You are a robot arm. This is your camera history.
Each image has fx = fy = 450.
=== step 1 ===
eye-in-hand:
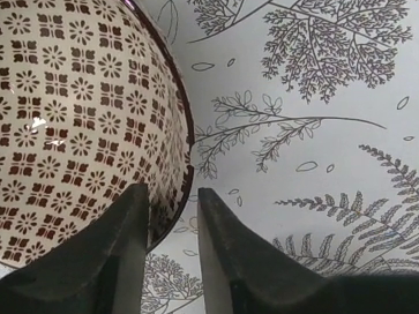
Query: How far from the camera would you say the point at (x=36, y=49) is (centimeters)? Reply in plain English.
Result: 16.3 cm.
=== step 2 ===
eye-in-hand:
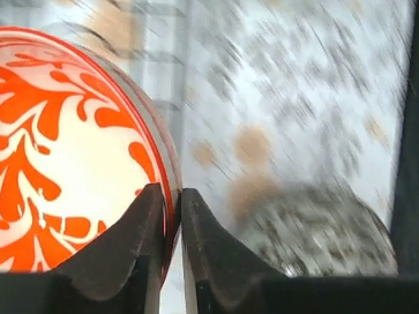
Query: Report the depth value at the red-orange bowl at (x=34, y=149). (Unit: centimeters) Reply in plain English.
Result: The red-orange bowl at (x=34, y=149) sits about 17.9 cm away.
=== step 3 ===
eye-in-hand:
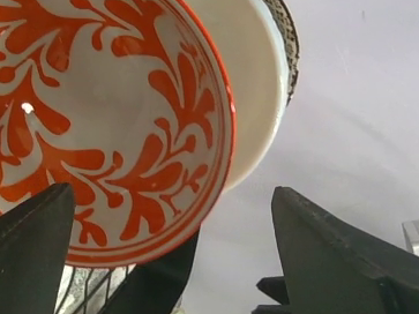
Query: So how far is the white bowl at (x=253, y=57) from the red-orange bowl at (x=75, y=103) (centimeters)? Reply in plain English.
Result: roughly 7.3 cm
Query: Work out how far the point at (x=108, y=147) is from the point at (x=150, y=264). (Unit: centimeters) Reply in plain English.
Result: They're about 25.3 cm apart.
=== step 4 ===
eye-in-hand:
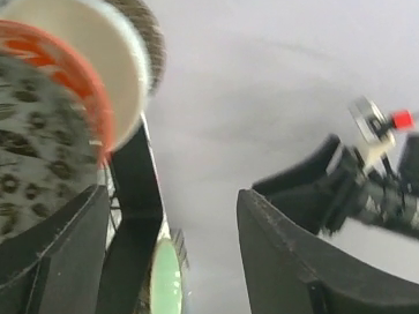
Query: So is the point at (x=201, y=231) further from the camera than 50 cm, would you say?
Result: yes
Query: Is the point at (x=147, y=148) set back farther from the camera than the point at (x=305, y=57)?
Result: no
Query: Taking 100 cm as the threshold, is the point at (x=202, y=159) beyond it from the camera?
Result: no
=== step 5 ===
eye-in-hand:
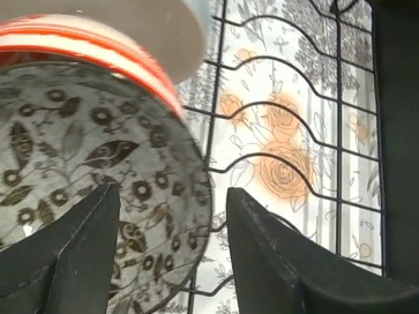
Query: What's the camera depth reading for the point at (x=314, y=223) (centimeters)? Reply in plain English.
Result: That's 31.0 cm.
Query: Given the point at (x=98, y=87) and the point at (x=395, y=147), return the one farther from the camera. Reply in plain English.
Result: The point at (x=395, y=147) sits farther back.
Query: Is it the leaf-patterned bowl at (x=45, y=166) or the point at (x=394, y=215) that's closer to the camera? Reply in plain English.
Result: The leaf-patterned bowl at (x=45, y=166) is closer to the camera.
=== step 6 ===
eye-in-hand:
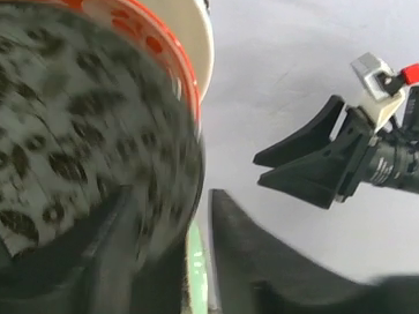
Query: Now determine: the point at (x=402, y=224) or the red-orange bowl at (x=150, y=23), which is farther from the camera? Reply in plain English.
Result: It would be the point at (x=402, y=224).
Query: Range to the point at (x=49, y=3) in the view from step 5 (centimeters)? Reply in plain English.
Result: Roughly 18.9 cm.
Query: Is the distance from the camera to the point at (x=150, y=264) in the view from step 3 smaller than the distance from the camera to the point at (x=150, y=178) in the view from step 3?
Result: no
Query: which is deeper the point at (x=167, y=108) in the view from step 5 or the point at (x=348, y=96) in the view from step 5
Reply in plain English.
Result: The point at (x=348, y=96) in the view from step 5 is the farther one.
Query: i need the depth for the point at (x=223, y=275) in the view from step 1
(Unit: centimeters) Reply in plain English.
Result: The depth is 8.8 cm.
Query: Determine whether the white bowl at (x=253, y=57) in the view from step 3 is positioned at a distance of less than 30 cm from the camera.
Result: yes
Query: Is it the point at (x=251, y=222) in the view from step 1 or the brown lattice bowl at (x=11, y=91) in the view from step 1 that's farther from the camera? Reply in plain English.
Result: Probably the point at (x=251, y=222) in the view from step 1.
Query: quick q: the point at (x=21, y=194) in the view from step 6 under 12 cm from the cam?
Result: no
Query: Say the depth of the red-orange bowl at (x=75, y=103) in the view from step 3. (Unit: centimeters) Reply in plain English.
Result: That's 17.6 cm.
